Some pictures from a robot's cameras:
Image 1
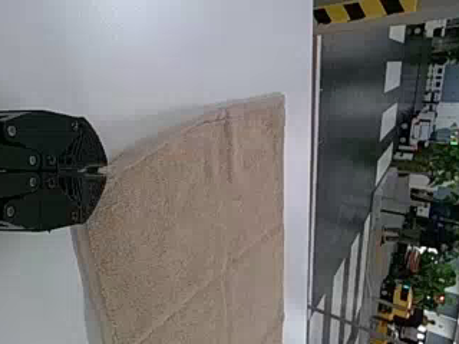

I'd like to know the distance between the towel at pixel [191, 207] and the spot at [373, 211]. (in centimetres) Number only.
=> 668.7
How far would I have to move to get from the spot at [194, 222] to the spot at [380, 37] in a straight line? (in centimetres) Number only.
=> 572.5
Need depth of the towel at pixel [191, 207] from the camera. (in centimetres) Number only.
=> 31.5
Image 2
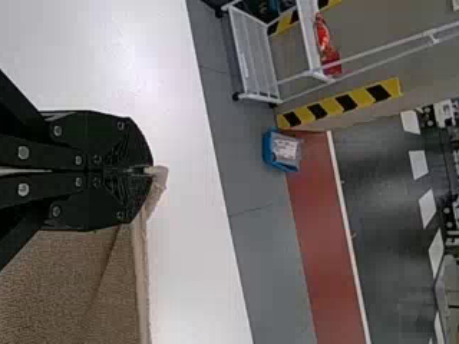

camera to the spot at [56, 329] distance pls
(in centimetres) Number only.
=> 24.8
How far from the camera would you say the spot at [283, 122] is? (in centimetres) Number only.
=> 208.3
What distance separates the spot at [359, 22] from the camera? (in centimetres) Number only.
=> 169.0
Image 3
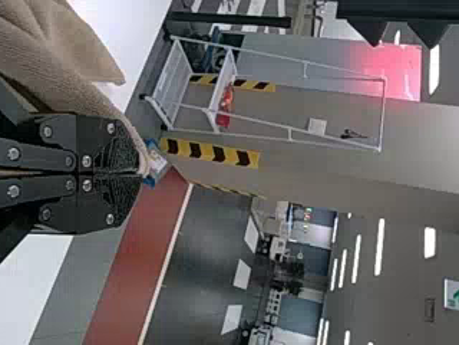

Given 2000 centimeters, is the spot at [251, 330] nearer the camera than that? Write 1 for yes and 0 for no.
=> 1
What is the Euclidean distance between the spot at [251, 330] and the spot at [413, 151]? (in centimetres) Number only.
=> 893.9
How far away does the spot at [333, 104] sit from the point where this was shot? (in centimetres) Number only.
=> 228.7
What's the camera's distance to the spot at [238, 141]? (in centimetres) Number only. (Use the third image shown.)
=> 230.1
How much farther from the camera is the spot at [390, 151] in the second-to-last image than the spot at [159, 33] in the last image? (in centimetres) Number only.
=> 234.8
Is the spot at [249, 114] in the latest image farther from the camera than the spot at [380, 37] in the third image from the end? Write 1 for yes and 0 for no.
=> 0
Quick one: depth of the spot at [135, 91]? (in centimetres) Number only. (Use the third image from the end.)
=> 25.1
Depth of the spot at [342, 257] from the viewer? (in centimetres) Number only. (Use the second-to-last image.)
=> 257.1
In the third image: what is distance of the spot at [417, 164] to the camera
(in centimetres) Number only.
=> 197.4
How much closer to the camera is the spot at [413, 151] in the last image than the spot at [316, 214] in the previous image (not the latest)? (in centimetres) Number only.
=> 33.2
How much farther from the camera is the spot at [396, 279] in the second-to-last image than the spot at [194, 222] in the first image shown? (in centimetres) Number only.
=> 332.3
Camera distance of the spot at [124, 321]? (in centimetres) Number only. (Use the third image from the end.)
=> 26.2
